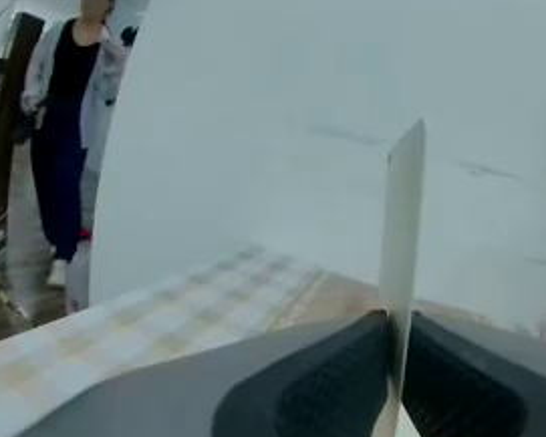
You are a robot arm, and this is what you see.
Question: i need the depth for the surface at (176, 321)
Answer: 39.8 cm

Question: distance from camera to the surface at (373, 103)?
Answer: 55.4 cm

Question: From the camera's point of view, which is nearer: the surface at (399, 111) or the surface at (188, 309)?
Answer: The surface at (188, 309)

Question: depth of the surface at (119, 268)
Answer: 94.9 cm

